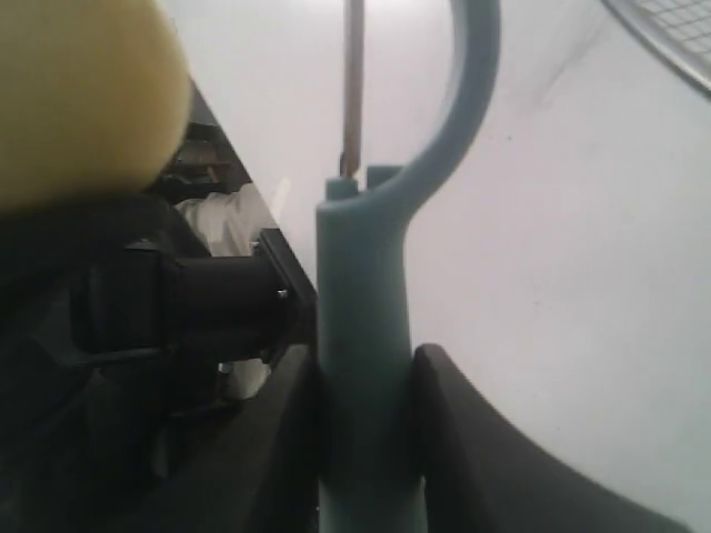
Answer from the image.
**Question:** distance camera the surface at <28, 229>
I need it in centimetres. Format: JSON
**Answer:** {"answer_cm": 9.8}

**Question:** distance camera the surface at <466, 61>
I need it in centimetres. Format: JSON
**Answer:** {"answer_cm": 10.6}

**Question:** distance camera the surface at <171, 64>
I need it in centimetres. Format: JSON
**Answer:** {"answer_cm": 10.4}

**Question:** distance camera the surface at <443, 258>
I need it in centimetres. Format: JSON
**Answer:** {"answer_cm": 32.1}

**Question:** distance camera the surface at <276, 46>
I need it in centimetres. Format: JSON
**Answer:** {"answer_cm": 53.6}

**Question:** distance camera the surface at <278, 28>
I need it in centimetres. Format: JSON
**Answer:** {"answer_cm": 53.3}

